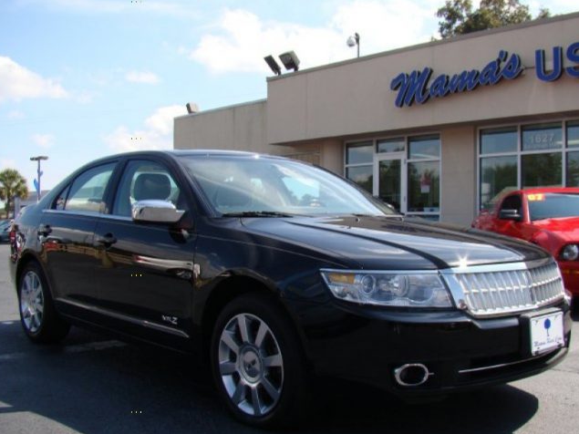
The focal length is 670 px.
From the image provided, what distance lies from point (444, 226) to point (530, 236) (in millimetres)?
3775

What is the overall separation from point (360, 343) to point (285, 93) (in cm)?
1674

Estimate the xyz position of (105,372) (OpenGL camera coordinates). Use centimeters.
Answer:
(-133, -112, -486)

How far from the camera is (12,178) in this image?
228ft

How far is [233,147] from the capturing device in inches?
871

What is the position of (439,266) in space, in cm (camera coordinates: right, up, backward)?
(72, -24, -318)

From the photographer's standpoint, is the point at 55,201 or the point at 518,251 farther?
the point at 55,201

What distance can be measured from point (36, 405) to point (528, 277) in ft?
9.67

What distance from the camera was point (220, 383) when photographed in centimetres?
372

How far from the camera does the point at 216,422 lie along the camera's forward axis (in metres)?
3.68

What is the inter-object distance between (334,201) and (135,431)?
201 centimetres

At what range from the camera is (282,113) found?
1936 centimetres

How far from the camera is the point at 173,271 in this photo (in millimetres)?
4050

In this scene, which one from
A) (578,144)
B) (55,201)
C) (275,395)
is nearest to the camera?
(275,395)

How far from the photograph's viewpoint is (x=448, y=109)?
15.2 metres

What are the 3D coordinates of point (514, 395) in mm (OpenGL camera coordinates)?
(1384, -1096, -4055)

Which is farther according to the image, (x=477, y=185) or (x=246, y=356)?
(x=477, y=185)

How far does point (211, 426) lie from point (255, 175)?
1729 mm

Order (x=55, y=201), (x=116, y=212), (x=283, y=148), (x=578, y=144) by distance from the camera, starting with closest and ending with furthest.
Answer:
(x=116, y=212)
(x=55, y=201)
(x=578, y=144)
(x=283, y=148)

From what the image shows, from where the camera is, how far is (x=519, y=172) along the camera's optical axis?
14.7 m

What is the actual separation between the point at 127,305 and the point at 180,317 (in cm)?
64

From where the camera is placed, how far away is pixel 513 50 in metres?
14.0

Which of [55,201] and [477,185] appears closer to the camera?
[55,201]
